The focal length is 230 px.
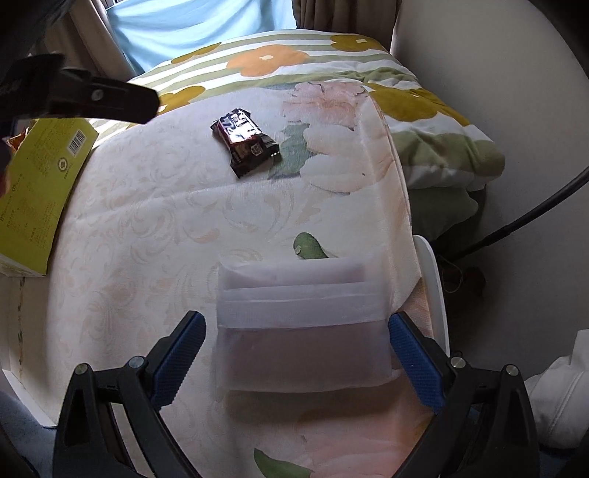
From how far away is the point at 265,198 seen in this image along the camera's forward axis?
0.156 metres

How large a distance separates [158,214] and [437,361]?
0.204 m

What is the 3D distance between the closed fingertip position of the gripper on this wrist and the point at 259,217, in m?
0.068

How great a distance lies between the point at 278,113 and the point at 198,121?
0.298 ft

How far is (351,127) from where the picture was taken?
17.6cm

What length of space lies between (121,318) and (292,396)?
13.9 centimetres

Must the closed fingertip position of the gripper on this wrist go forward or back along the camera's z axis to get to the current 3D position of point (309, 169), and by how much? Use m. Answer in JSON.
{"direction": "forward", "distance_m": 0.033}

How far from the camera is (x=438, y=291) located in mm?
86

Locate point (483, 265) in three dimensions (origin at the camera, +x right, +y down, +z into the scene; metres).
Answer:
(0.567, 0.042, 0.500)

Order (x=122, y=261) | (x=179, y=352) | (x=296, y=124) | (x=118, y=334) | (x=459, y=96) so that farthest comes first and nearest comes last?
(x=459, y=96), (x=296, y=124), (x=122, y=261), (x=118, y=334), (x=179, y=352)

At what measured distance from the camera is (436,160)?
32.9cm

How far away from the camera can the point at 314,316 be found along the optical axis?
0.314 feet

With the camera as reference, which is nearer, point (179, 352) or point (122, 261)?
point (179, 352)

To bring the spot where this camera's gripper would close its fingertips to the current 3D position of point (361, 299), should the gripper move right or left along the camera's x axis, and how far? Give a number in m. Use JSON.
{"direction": "right", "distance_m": 0.029}

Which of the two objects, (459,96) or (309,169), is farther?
(459,96)

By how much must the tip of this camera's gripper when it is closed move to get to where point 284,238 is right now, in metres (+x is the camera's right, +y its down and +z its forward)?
(-0.008, -0.045, 0.015)

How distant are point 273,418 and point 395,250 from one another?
12.2 centimetres

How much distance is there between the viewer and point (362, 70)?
0.507 metres

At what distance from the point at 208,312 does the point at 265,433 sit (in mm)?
85

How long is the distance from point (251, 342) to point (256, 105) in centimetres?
22.3

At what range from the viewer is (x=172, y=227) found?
0.155 m

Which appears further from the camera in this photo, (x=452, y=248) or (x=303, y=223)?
(x=452, y=248)

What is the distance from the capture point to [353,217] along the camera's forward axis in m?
0.146

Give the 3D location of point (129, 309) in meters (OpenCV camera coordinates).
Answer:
(-0.126, 0.044, 0.134)

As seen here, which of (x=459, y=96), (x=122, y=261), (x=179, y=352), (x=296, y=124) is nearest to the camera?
(x=179, y=352)

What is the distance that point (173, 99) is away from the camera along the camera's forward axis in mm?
534

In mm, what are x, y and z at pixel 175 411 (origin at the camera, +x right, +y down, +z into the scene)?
(-80, 107, 107)
